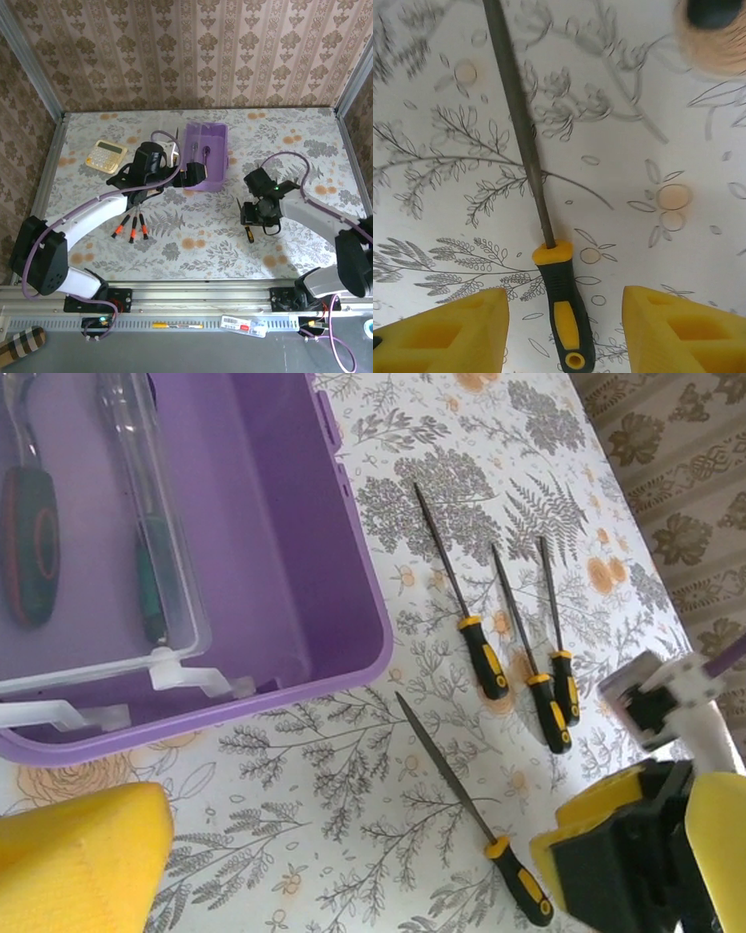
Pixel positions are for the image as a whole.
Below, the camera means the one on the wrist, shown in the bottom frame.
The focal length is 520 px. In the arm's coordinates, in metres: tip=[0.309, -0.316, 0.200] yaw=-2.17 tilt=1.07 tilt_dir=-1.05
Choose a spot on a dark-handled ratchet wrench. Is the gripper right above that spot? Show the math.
Dark-handled ratchet wrench: pixel (25, 520)
Where the gripper would land: (166, 842)
Offset right in the picture ≈ -0.085 m
Offset up in the picture ≈ 0.121 m
Picture right, in the arm's axes = (cos(yaw), sin(yaw)) = (cos(-2.17), sin(-2.17)) = (-0.564, -0.826)
Picture up, in the arm's axes = (-sin(yaw), cos(yaw)) = (0.826, -0.564)
Move = offset right × picture right + offset up × picture up = -0.085 × (-0.564, -0.826) + 0.121 × (0.826, -0.564) = (0.148, 0.002) m
Target = tip + move = (0.309, -0.316) + (0.148, 0.002) = (0.457, -0.314) m
Distance to move = √(0.148² + 0.002²) = 0.148 m
Lined up (within 0.02 m)? 0.148 ≥ 0.02, so no
